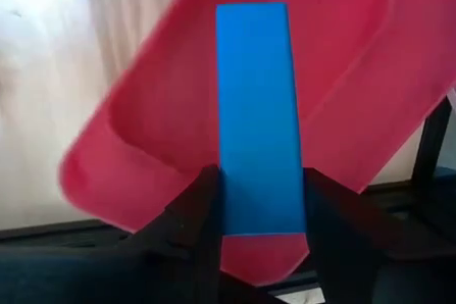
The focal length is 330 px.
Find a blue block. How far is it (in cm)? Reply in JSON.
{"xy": [258, 111], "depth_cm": 10.3}
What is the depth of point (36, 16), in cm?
16.0
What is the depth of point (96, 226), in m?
0.207
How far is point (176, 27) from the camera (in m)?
0.178
